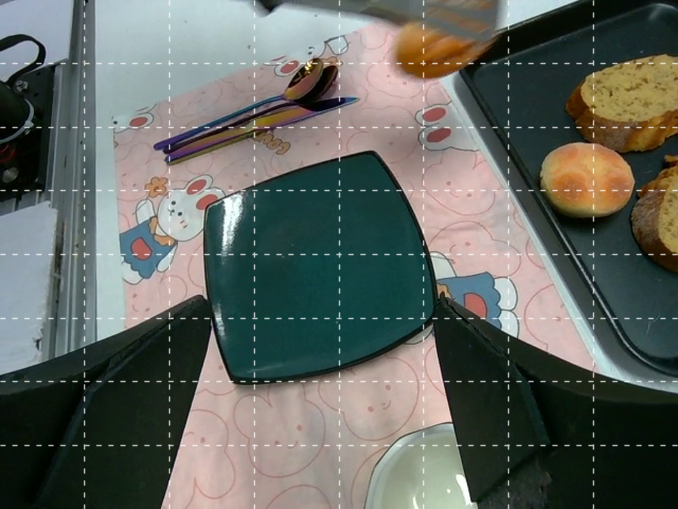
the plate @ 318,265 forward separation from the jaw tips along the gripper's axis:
0.135 m
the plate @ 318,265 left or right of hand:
Left
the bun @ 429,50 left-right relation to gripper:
Right
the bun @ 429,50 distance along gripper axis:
0.202 m
